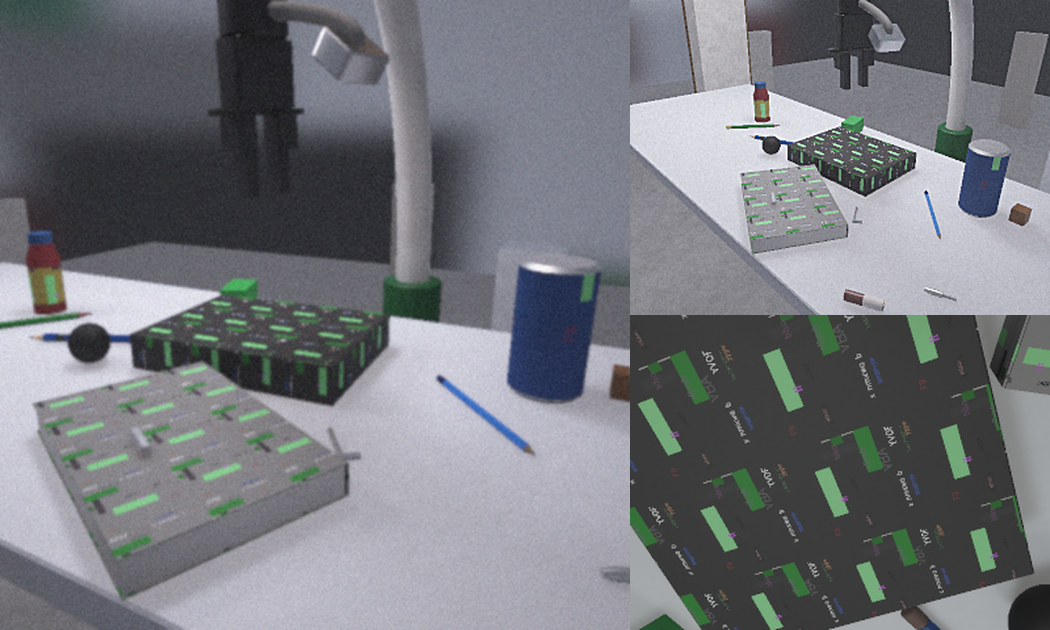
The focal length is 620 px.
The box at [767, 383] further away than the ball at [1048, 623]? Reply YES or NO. NO
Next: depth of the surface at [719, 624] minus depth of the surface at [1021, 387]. Roughly 0.045 m farther from the camera.
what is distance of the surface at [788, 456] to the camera About 0.266 m.
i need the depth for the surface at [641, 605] It's 0.355 m away.
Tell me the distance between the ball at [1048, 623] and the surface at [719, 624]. roughly 0.171 m
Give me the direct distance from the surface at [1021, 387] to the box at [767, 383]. They're about 0.106 m apart.
